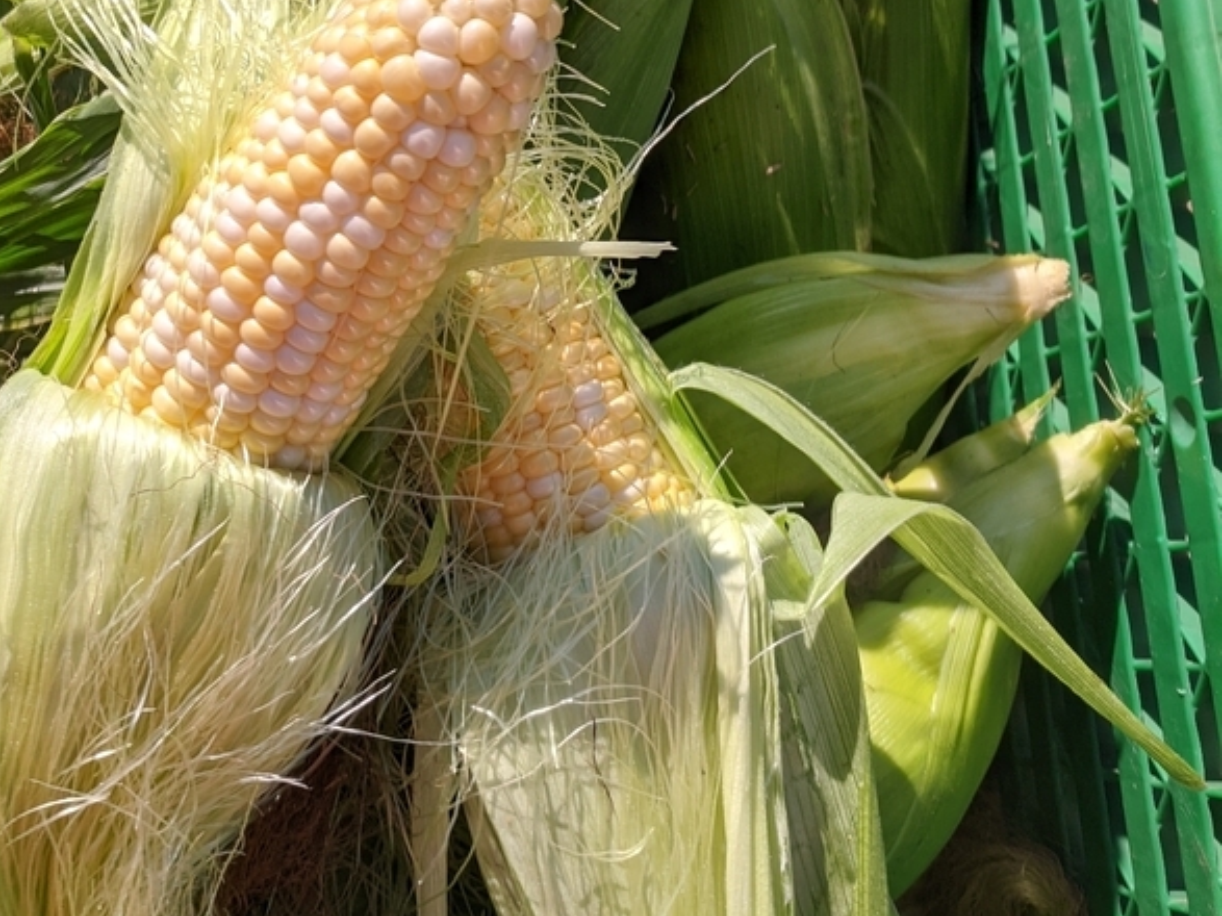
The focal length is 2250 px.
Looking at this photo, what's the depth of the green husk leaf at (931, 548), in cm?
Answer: The green husk leaf at (931, 548) sits about 37.1 centimeters away.
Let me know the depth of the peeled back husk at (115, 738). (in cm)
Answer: That's 35.5 centimeters.
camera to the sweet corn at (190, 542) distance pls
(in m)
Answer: I'd say 0.353 meters.
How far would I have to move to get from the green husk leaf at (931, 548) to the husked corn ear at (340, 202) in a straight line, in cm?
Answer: Around 11.7 centimeters, point to point.
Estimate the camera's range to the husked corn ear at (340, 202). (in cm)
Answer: Its depth is about 33.7 centimeters.
